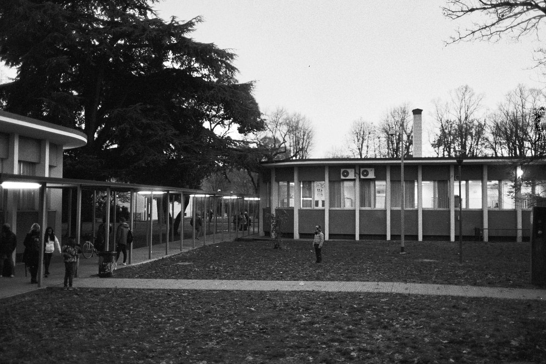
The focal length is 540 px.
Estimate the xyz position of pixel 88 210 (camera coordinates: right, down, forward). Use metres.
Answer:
(-10.97, 1.70, 32.09)

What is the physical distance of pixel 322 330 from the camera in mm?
9062

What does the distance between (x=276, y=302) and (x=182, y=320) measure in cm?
251

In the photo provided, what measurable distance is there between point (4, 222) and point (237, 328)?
1093 centimetres

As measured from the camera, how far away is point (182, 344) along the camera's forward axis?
26.9 feet

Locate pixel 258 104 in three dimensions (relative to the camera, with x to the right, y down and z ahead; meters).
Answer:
(-1.05, -5.41, 37.75)

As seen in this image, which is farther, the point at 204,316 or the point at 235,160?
the point at 235,160

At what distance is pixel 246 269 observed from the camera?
59.5ft

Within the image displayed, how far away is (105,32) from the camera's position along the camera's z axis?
29.2 m

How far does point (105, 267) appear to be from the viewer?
1595cm

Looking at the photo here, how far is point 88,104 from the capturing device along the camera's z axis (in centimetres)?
3244

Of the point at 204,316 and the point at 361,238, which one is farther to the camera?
the point at 361,238

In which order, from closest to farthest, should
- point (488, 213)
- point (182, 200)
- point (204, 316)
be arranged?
1. point (204, 316)
2. point (182, 200)
3. point (488, 213)

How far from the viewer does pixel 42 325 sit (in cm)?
930

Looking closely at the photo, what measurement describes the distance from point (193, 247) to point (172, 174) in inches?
304

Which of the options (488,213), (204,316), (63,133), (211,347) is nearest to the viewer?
(211,347)

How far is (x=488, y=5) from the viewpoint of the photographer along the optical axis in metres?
9.95

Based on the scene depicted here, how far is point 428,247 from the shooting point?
27.2 m

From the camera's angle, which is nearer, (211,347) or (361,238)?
(211,347)

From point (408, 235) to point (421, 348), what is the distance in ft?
82.3

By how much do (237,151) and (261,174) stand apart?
2.75m

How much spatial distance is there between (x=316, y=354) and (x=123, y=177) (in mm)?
24671

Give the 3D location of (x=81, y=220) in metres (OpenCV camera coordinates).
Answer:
(-12.00, 2.42, 33.94)
